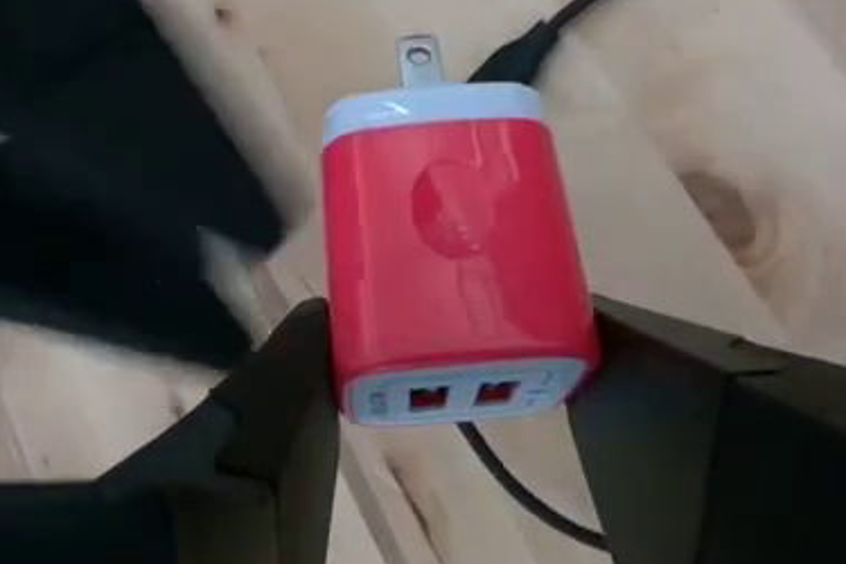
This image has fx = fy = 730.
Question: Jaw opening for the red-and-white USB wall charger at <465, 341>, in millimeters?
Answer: 30 mm

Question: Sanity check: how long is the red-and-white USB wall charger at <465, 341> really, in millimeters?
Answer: 42 mm

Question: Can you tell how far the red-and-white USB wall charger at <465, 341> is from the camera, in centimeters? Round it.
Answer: 8 cm

